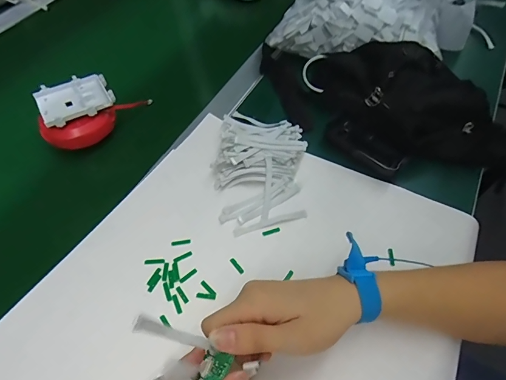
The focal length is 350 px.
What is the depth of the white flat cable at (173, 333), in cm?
22.4
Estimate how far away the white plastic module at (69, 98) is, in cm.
44.2
